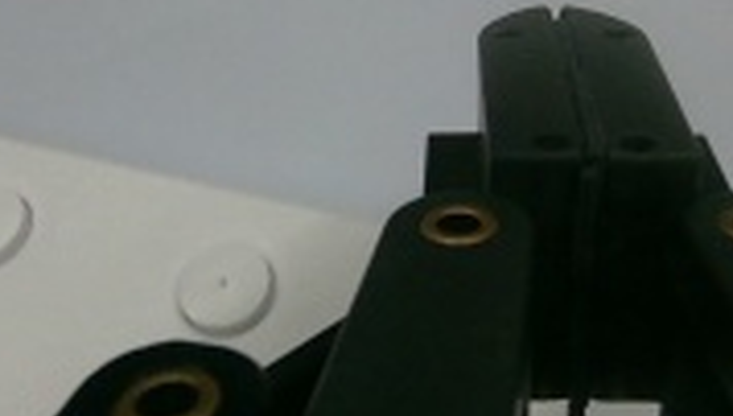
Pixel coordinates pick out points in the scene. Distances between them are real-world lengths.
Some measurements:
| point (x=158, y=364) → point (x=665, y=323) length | 4cm |
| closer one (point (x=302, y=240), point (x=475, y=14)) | Point (x=302, y=240) |
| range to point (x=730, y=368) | 7cm |
